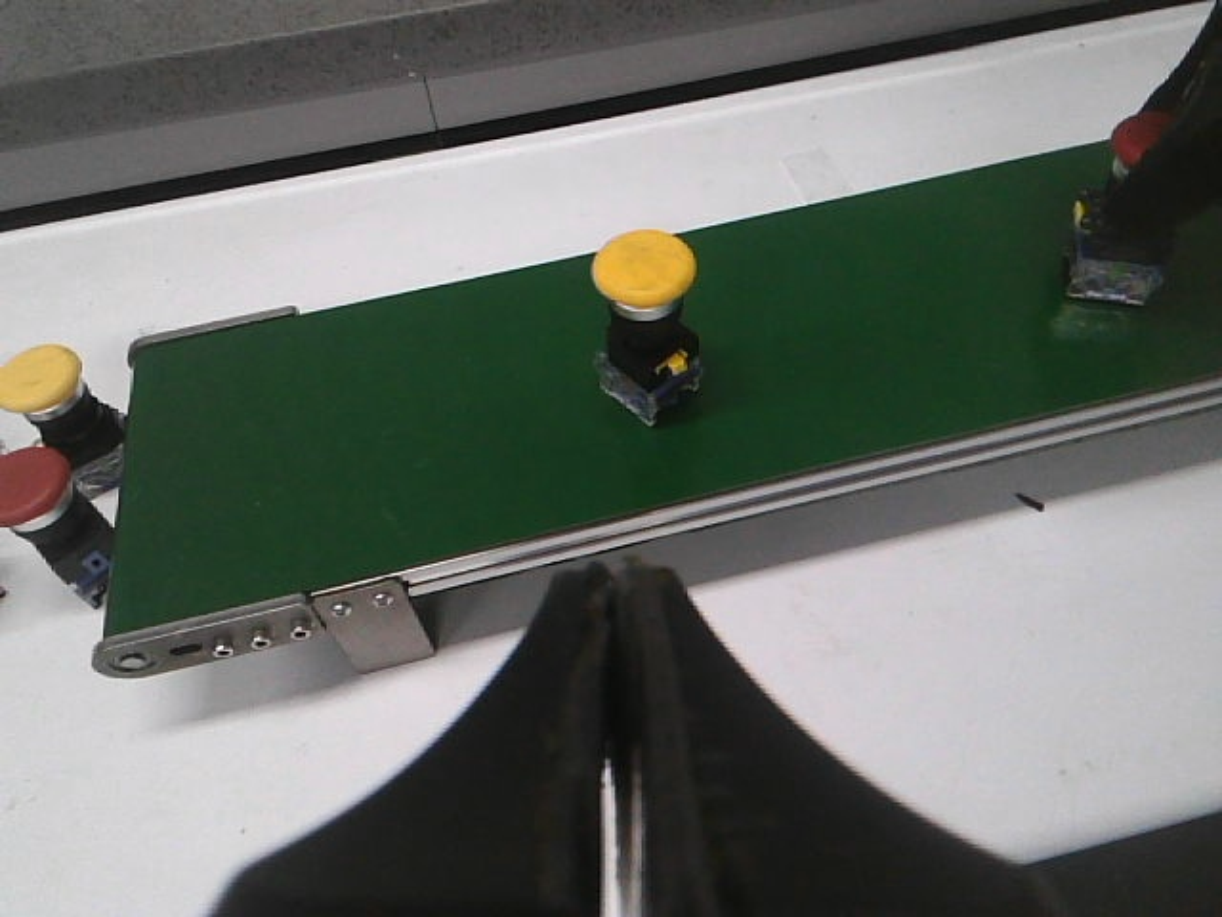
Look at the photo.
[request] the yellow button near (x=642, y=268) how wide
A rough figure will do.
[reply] 4 cm.
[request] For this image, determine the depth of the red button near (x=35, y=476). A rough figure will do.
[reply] 39 cm.
